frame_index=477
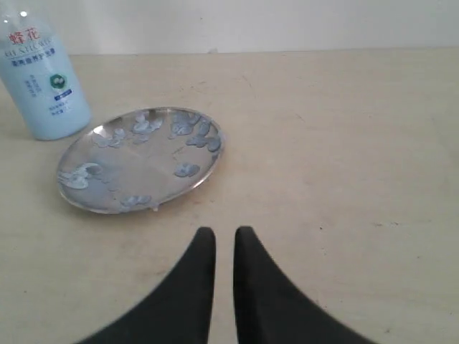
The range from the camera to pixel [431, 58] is 56.9 centimeters.
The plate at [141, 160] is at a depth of 44.5 centimeters.
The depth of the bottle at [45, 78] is 46.5 centimeters.
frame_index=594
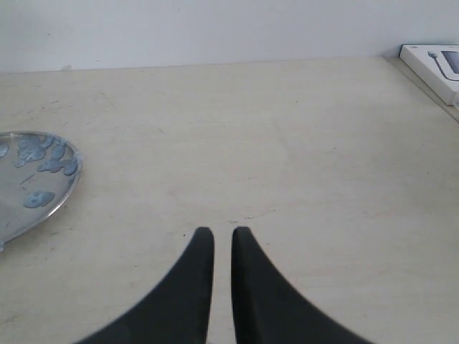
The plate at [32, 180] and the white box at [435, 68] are 61.1 centimeters apart.
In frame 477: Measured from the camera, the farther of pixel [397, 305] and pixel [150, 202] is pixel [150, 202].
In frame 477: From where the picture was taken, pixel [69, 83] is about 49.6 centimeters away.
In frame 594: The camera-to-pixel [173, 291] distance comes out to 7.8 centimeters.
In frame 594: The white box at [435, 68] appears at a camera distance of 58.0 centimeters.
